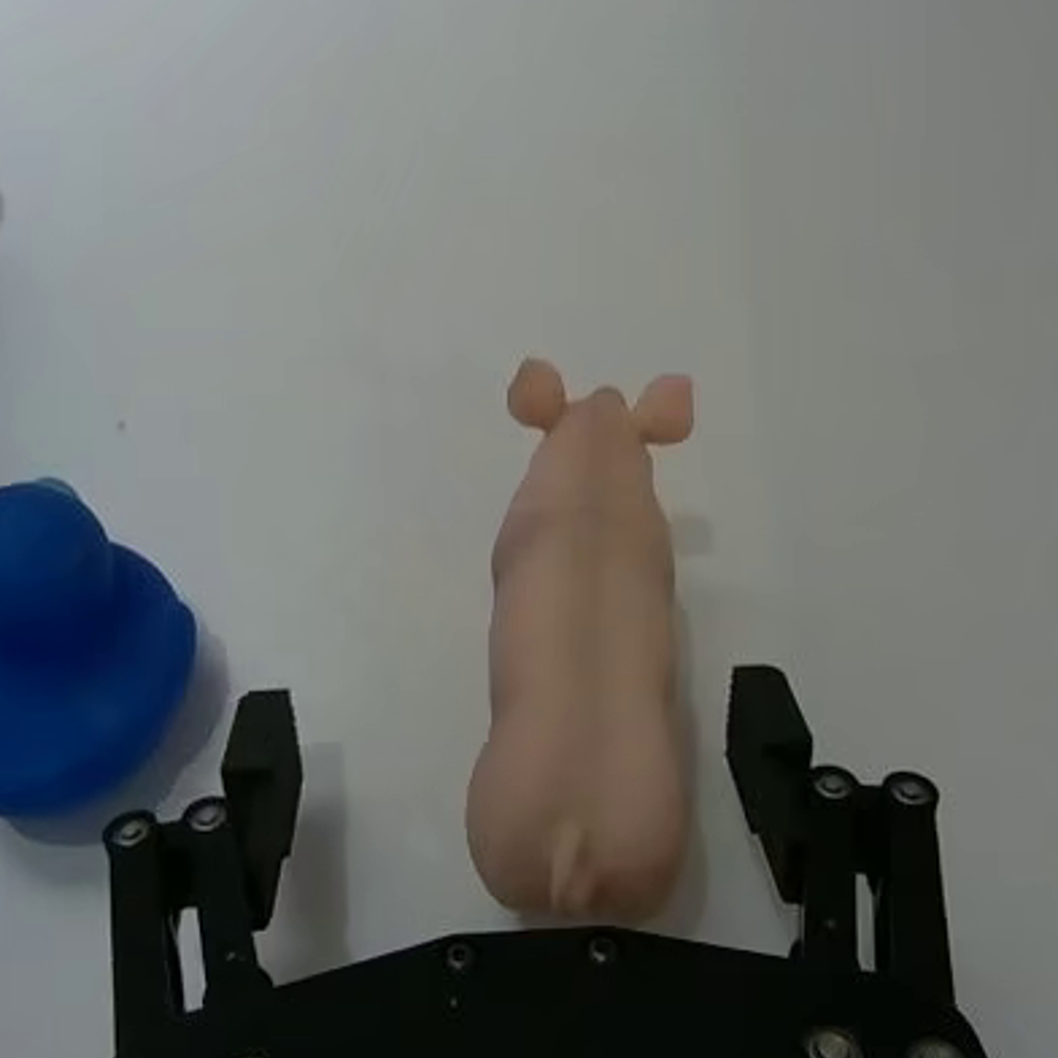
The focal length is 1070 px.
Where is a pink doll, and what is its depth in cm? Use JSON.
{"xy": [581, 578], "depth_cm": 16.3}
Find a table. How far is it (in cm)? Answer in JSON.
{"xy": [972, 201], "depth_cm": 27.5}
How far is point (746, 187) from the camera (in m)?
0.278
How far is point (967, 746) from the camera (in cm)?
18.9
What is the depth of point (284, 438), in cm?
22.9
